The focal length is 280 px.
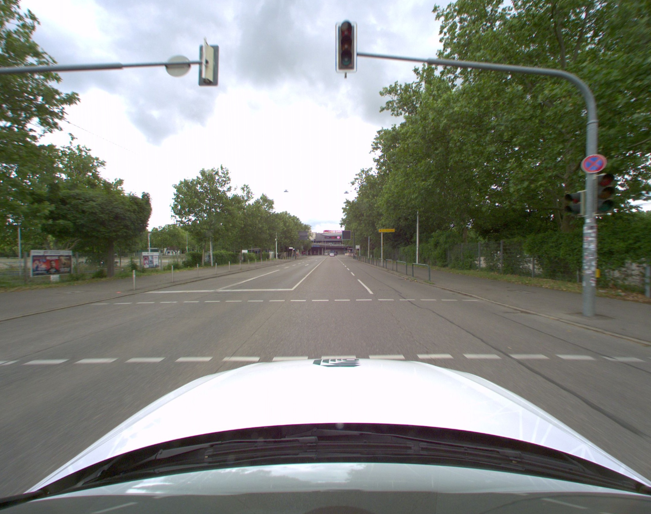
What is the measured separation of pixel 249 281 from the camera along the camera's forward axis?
51.8 feet

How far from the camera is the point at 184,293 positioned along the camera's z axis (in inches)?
456

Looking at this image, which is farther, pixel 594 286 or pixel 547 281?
pixel 547 281

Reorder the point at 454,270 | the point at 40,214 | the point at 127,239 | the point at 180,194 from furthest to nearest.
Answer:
the point at 180,194
the point at 454,270
the point at 127,239
the point at 40,214

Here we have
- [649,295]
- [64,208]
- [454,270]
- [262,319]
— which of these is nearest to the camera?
[262,319]

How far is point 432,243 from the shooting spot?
84.4 ft

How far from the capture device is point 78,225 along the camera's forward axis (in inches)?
551

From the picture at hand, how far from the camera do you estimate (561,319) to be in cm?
645

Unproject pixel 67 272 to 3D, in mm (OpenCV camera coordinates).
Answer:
(-13008, 792, 14578)

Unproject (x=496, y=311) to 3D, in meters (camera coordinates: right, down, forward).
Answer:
(4.49, 1.42, 7.32)

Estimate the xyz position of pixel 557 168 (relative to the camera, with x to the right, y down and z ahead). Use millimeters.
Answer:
(8164, -3073, 9646)

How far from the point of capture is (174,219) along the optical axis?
27.2 metres

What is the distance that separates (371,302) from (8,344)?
7829mm

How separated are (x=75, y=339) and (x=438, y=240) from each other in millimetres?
25448

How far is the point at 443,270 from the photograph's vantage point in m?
21.5

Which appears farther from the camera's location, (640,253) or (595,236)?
(595,236)

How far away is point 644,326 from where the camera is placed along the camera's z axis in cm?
556

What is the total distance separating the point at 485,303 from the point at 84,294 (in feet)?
47.1

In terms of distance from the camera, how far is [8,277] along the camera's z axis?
12.0m

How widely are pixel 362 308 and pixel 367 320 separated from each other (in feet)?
4.33

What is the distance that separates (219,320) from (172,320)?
1.08 m

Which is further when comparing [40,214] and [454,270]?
[454,270]

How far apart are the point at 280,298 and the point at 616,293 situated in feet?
36.6
